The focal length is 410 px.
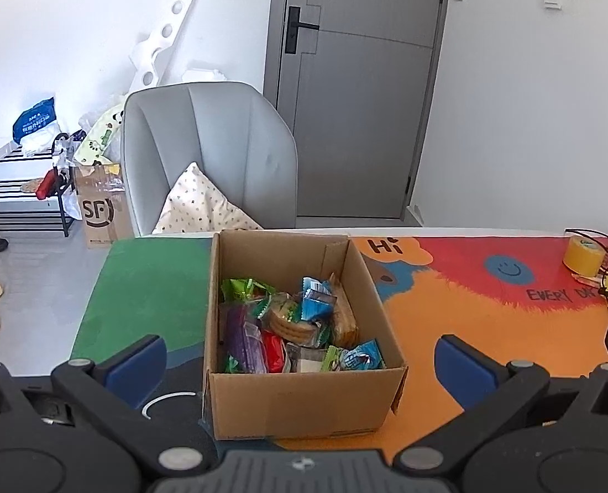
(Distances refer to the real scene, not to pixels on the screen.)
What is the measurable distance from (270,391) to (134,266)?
324mm

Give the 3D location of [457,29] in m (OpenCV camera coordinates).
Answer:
(0.718, -1.007, 1.629)

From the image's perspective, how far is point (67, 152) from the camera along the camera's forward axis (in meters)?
1.500

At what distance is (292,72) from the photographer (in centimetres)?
178.1

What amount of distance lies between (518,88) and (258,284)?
1.331 m

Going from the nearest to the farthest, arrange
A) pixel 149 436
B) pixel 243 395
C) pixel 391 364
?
1. pixel 149 436
2. pixel 243 395
3. pixel 391 364

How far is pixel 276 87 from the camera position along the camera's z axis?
5.926 feet

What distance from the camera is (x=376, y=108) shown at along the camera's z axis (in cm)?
194.0

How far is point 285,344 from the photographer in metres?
0.384

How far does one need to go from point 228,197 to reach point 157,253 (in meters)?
0.477

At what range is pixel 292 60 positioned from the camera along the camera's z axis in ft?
5.749

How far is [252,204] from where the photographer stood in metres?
1.041

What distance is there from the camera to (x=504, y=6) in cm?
126.9

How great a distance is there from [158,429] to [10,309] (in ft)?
5.623

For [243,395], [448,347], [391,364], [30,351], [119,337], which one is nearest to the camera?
[448,347]

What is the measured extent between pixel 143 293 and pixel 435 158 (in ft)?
5.788

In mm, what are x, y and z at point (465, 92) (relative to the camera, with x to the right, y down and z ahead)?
(714, -678, 1630)

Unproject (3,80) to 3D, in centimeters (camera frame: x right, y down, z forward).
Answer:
(-147.9, -81.0, 150.1)

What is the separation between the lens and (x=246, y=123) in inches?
38.63

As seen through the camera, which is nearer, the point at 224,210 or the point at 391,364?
the point at 391,364

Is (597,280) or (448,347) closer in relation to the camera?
(448,347)

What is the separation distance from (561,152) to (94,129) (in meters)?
1.702

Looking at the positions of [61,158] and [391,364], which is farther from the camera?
[61,158]
